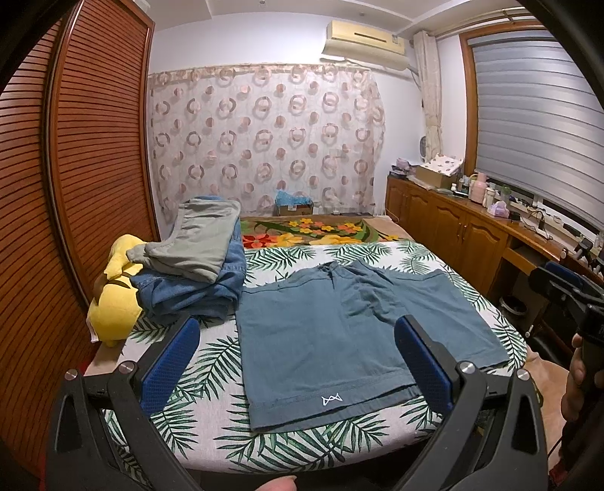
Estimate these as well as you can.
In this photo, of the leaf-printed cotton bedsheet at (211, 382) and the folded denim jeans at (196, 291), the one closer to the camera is the leaf-printed cotton bedsheet.
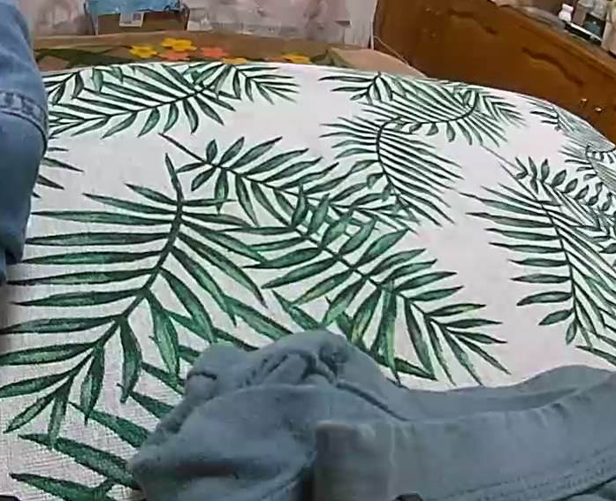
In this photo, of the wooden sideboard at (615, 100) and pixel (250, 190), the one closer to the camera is pixel (250, 190).
